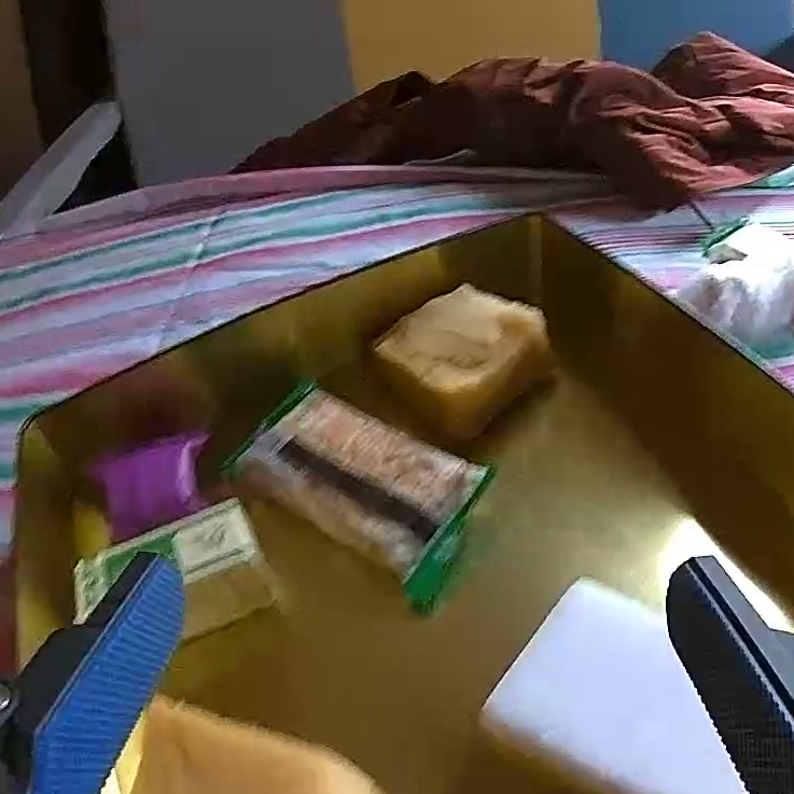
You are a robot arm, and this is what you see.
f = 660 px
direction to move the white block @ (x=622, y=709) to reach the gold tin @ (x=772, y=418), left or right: right
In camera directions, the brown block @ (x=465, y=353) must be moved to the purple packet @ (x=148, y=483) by 132mm to the left, 54mm down and 25mm back.
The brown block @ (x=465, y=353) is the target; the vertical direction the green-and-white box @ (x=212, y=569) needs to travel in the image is up.
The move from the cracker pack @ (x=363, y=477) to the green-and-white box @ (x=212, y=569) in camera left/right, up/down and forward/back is 51mm to the left, 28mm down and 37mm back.
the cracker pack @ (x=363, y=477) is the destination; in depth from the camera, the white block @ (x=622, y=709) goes farther
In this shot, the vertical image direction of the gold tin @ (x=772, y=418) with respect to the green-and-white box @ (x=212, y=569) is up.
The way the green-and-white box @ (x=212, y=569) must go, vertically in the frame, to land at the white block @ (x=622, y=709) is down.
